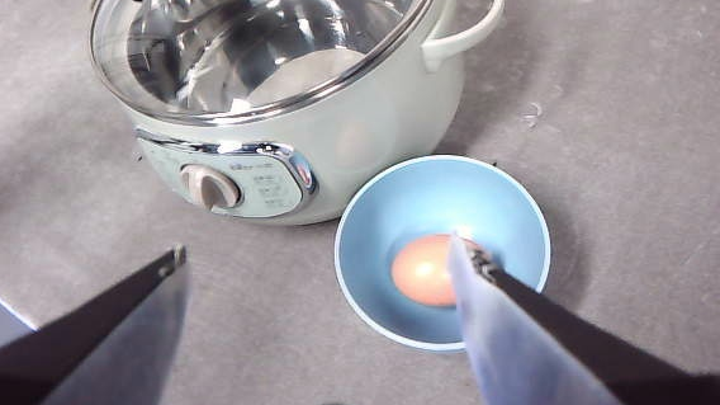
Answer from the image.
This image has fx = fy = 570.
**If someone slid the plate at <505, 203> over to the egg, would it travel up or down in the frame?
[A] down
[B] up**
[A]

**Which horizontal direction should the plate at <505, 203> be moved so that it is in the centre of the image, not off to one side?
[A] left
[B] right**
[A]

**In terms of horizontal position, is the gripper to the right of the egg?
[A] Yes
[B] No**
[B]

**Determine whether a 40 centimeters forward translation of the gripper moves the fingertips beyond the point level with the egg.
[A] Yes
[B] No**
[A]

